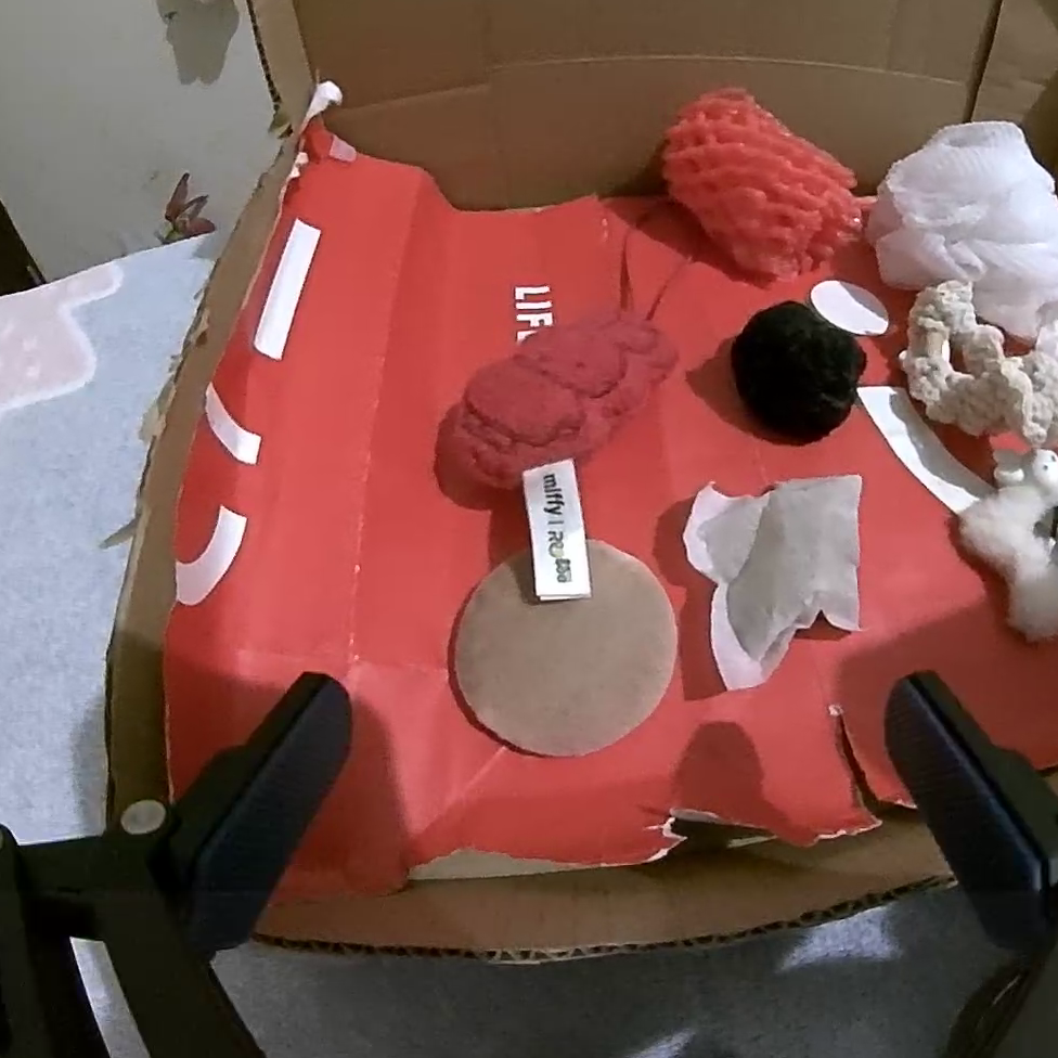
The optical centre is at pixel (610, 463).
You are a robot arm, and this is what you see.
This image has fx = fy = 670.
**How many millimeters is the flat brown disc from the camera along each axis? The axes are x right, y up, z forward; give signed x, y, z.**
(-11, -38, 151)

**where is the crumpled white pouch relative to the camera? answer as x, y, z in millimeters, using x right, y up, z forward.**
(41, -20, 156)

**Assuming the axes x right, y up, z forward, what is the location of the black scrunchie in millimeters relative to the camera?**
(50, 32, 178)

